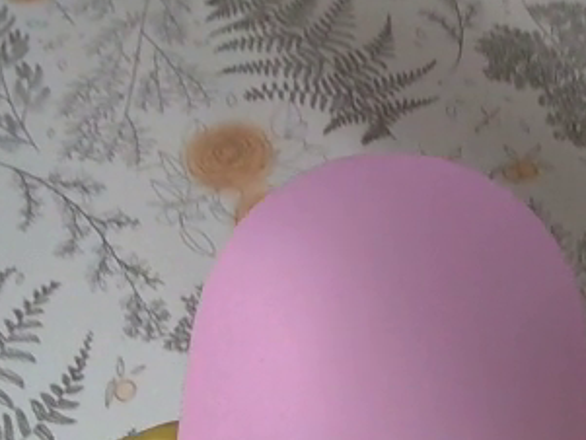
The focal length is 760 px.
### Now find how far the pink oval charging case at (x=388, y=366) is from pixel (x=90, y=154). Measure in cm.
30

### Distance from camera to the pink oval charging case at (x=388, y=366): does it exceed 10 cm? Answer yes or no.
no

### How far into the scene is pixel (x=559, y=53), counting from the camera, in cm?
39

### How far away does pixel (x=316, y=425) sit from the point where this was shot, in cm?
7

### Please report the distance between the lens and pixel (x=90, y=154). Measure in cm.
35

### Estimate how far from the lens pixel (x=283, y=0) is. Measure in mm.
420

